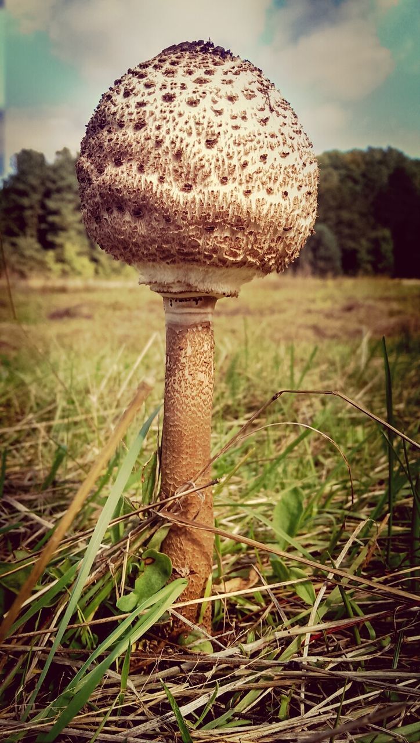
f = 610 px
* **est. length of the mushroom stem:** 101 millimeters
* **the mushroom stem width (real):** 14 millimeters
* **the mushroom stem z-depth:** 186 millimeters
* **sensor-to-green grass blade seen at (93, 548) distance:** 156 millimeters
